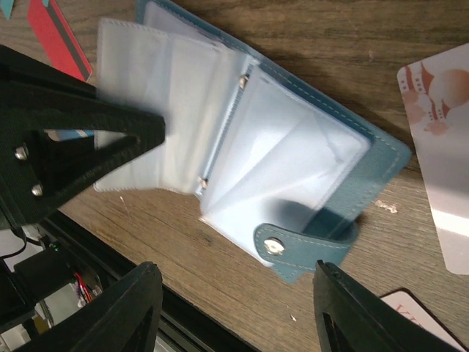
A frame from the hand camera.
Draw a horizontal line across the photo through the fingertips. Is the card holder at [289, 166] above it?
Yes.
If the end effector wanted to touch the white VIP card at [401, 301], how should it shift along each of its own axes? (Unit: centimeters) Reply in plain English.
Move 7.8 centimeters right, 4.0 centimeters down and 2.7 centimeters forward.
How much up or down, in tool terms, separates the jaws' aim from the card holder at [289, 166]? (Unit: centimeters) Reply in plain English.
Go 1.9 centimeters up.
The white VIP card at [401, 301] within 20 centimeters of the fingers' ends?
yes
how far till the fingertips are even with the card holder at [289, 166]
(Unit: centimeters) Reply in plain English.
The card holder at [289, 166] is 5.0 centimeters ahead.
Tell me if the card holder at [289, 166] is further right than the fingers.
yes
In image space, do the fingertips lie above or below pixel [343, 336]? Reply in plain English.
The fingertips appear above pixel [343, 336] in the 2D image.
